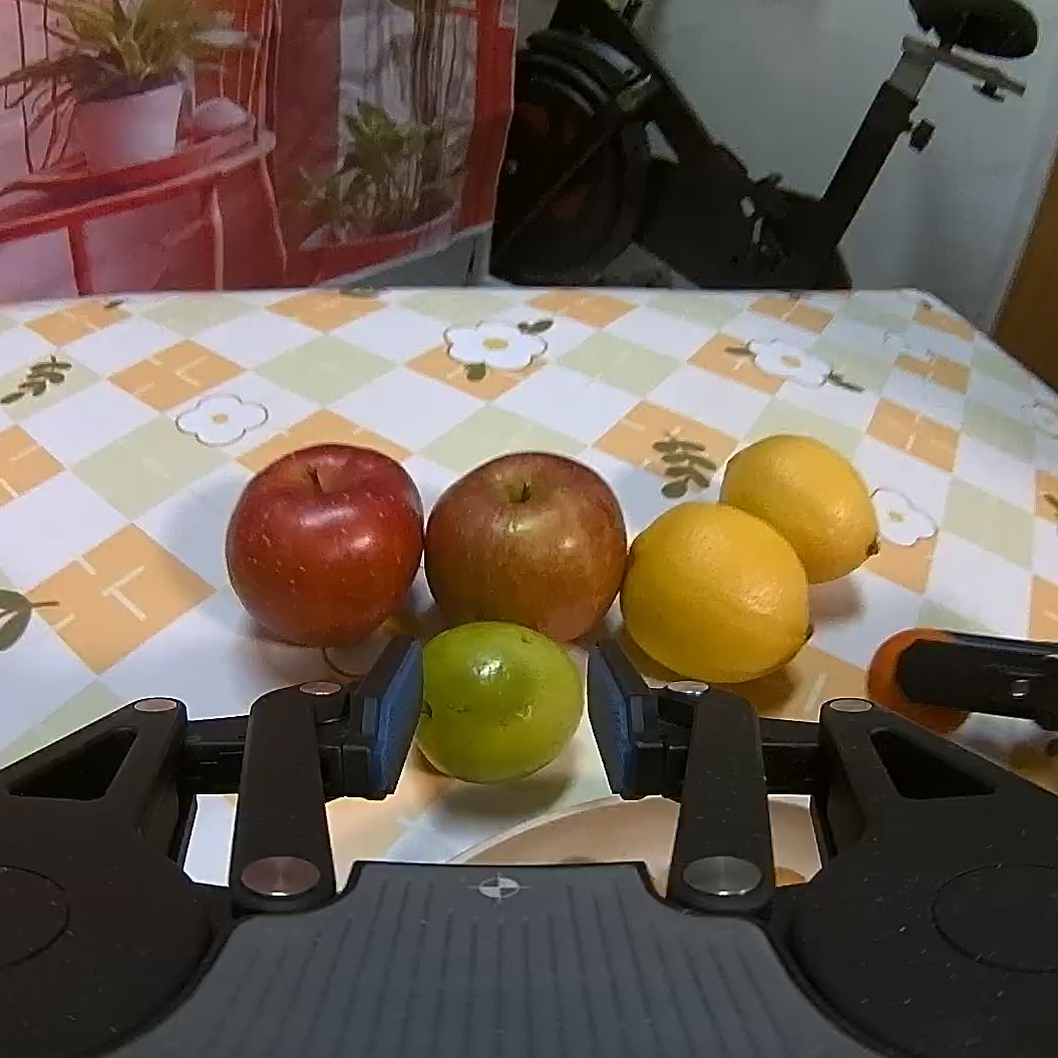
> From the camera's perspective, is 'to the left of the shiny red apple at 323,536' a wrong description of where the exercise bike at 579,192 is?
yes
> If only the left half of the picture were kept, would the shiny red apple at 323,536 be cropped out?
no
> If a second camera were placed far out along the first camera's view direction, facing back at it, which object would it see as more distant, the shiny red apple at 323,536 or the exercise bike at 579,192?
the shiny red apple
> Reading the photo row by row from the bottom, which of the shiny red apple at 323,536 or the exercise bike at 579,192 would you reach first?
the shiny red apple
